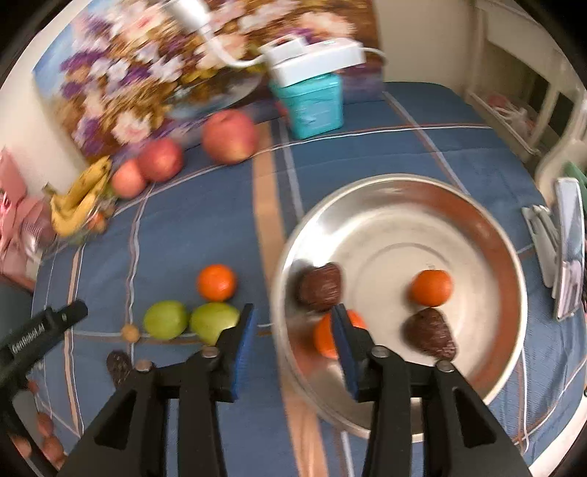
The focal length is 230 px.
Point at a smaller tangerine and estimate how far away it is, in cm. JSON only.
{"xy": [217, 280], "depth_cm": 19.0}
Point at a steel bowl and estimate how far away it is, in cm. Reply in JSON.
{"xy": [388, 227], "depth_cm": 20.3}
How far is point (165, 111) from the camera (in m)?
0.270
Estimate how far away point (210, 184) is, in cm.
27.5
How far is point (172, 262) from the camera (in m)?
0.238
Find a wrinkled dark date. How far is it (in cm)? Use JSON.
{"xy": [321, 285], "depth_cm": 16.7}
